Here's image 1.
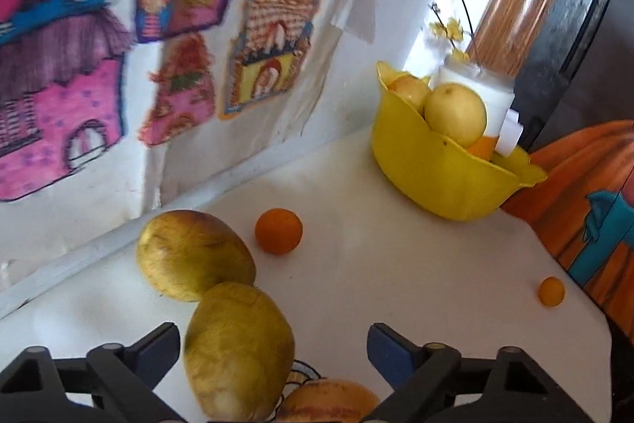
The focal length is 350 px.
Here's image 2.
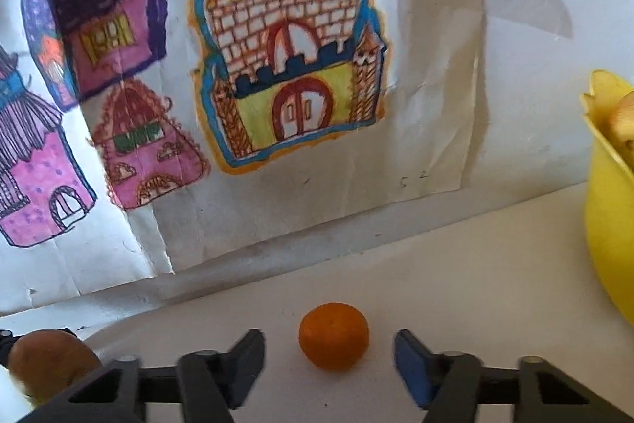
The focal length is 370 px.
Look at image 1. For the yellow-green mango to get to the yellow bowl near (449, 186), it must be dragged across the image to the right.
